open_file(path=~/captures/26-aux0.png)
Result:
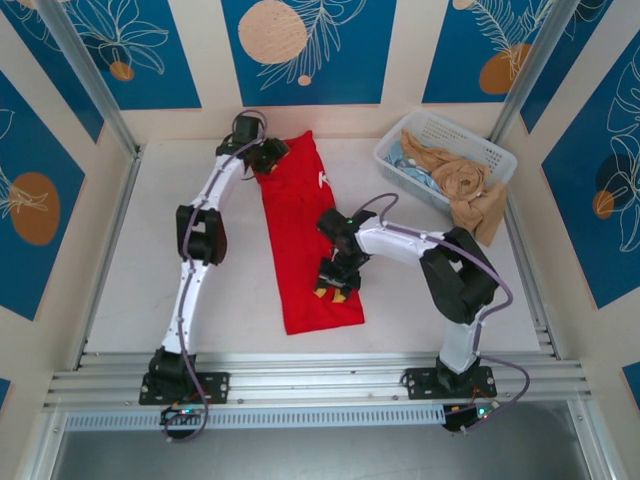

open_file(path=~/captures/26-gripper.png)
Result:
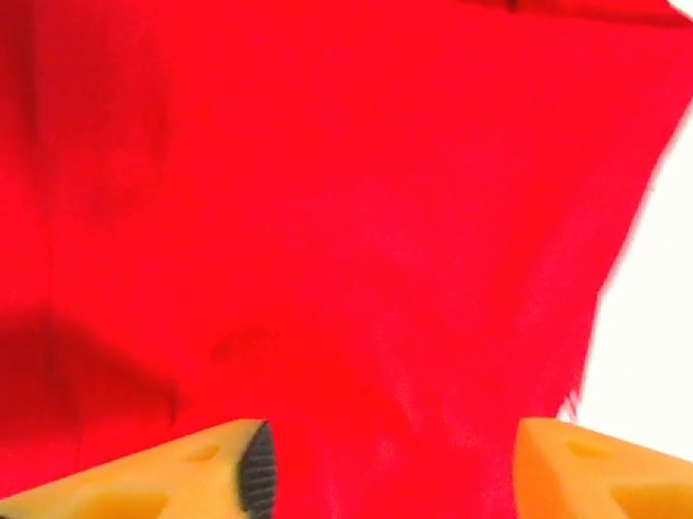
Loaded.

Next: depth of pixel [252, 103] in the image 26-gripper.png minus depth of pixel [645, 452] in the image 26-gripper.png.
Around 0.077 metres
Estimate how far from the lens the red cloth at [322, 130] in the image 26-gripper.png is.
Around 0.167 metres
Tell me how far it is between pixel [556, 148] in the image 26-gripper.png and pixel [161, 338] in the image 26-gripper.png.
Around 0.139 metres
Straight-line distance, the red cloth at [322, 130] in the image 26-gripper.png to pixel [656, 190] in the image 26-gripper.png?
Around 0.172 metres
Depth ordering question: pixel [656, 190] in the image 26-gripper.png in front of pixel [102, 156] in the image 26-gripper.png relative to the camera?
No
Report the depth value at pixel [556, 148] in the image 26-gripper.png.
Around 0.204 metres
